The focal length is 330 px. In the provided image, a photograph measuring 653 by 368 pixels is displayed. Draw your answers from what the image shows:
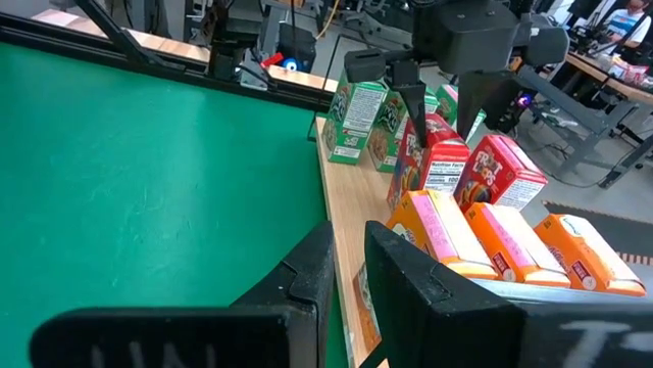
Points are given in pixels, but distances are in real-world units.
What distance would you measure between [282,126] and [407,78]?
32.1cm

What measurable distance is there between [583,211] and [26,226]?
119.28 inches

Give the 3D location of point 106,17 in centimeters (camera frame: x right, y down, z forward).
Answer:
(-34.8, -26.1, 52.6)

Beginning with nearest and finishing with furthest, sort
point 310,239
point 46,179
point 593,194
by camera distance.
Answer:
point 310,239, point 46,179, point 593,194

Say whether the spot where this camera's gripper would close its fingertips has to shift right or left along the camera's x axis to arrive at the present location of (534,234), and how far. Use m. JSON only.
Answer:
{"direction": "right", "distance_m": 0.145}

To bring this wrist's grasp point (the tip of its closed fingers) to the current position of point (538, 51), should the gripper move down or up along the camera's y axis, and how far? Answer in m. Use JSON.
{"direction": "up", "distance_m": 0.128}

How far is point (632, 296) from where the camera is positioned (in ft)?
0.77

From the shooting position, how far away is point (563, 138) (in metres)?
3.06

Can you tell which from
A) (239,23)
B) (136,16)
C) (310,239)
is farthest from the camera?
(136,16)

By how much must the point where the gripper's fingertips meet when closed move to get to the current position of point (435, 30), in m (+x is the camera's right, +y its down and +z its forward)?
(0.075, -0.137, 0.150)

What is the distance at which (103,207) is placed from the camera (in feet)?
1.16

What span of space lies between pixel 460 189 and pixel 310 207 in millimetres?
190

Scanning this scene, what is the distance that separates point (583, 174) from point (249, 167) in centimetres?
345.4

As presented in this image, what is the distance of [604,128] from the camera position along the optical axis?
8.723 ft

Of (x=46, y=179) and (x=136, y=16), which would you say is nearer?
(x=46, y=179)

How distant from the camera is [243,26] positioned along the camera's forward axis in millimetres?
547

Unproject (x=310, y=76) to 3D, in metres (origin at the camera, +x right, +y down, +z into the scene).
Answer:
(-0.033, -0.242, 0.762)

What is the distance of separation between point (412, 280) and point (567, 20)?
4231mm

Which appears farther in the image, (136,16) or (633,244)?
(633,244)

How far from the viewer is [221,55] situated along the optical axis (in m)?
0.59

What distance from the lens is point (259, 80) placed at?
636 mm

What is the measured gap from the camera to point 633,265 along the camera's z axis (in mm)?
2053

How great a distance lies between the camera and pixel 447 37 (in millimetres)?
241

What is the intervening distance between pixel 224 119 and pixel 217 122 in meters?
0.02

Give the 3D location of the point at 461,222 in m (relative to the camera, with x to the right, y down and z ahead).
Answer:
(0.095, 0.028, 0.231)

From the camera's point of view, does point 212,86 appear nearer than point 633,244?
Yes

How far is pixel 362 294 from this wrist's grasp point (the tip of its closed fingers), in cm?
20.3
